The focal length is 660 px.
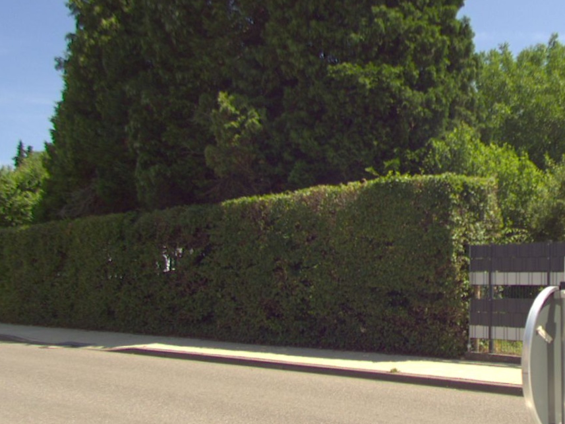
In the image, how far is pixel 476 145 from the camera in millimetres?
12261

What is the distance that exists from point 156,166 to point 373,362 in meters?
9.05

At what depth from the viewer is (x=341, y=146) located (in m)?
13.2

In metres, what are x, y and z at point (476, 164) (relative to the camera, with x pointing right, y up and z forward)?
(3.52, 0.86, 11.64)

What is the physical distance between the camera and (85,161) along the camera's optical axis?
20036mm

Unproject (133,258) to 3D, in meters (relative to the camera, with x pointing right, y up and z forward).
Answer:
(-3.35, -1.06, 15.93)

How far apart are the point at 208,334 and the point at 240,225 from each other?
2.58 meters

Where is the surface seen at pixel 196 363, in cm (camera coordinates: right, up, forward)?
(-140, -248, 1128)

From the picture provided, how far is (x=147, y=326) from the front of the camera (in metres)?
15.9

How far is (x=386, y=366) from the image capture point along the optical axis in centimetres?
922

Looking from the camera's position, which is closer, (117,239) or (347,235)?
(347,235)

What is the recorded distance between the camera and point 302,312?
12241mm

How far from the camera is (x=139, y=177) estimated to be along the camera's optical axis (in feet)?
55.0

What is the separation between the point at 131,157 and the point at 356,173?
684 centimetres

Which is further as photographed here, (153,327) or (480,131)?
(153,327)

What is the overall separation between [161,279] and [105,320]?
2.70 metres

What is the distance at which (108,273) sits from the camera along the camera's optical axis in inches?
659

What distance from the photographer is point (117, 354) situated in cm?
1307

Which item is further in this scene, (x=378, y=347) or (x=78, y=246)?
(x=78, y=246)

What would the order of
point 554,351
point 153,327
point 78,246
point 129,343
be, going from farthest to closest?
point 78,246
point 153,327
point 129,343
point 554,351

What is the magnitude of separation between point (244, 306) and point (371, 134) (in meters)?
4.17

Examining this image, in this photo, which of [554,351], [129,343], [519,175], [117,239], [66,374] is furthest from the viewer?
[117,239]

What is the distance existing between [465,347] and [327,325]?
274cm
